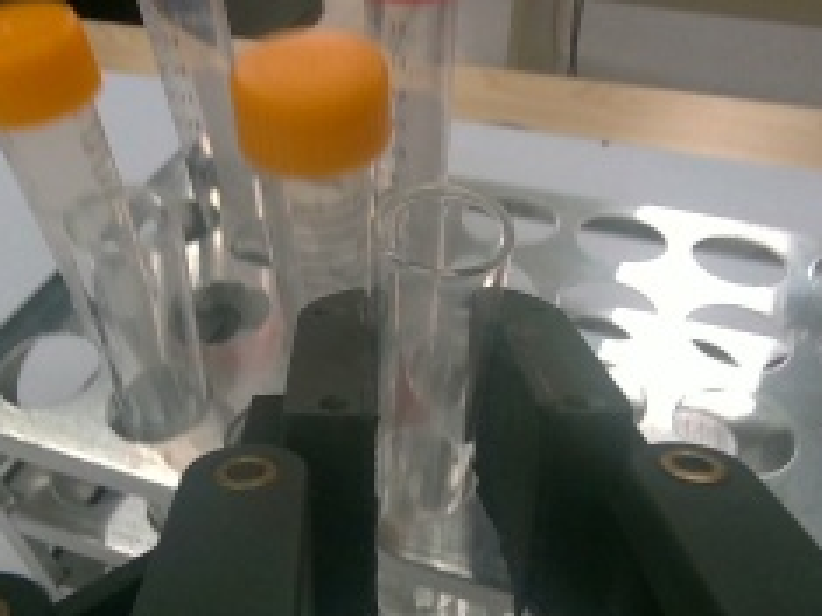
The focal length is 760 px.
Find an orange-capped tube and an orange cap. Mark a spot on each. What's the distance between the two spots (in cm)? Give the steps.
Orange-capped tube: pixel (313, 82), depth ≈ 9.5 cm
Orange cap: pixel (19, 54), depth ≈ 10.9 cm
Difference in the image plane ≈ 4.4 cm
Depth difference = 10.9 - 9.5 = 1.4 cm
Total distance = √(difference in the image plane² + depth difference²) = √(4.4² + 1.4²) = 4.6 cm
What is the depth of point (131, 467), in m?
0.122
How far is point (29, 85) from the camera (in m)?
0.111
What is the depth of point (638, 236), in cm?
16.5
